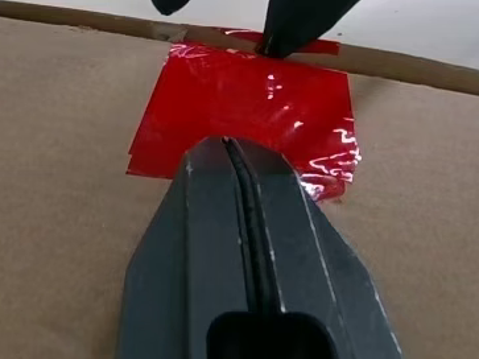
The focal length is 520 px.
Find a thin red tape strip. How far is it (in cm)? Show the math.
Position in the image: (292, 107)
Edge pixels: (147, 106), (354, 134)
Size in the image = √((354 - 147)² + (134 - 106)²) = 209 px
Actual size ≈ 4.6 cm
Distance = focal length · actual size / size in the image = 520 · 4.6 / 209 = 11.4 cm
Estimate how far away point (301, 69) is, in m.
0.131
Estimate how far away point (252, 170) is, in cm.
7.5
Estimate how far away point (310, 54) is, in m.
0.137
